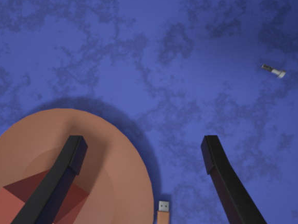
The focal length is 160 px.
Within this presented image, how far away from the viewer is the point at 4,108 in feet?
0.781

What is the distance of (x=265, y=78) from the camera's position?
0.632ft

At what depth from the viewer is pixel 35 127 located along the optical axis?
216mm

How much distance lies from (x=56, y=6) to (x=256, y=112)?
0.308 m

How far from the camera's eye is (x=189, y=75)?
0.206m

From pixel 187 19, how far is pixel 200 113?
0.125m

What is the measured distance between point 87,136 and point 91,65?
0.097 metres

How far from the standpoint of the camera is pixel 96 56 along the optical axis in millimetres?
225

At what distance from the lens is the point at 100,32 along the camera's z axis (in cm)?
22.7

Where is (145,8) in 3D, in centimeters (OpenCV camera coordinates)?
(-0.4, -13.9, 22.0)

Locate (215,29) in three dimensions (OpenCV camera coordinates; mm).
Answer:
(87, -106, 205)

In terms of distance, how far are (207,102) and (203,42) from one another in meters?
0.079

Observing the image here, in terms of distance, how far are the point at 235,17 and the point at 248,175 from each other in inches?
7.84

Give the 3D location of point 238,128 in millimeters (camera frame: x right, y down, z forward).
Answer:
(111, 21, 193)

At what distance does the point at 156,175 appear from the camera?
202 mm

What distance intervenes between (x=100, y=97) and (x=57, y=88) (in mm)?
65

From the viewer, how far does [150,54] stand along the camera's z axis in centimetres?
21.5

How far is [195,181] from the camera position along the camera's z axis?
0.639 feet

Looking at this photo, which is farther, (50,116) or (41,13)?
(41,13)
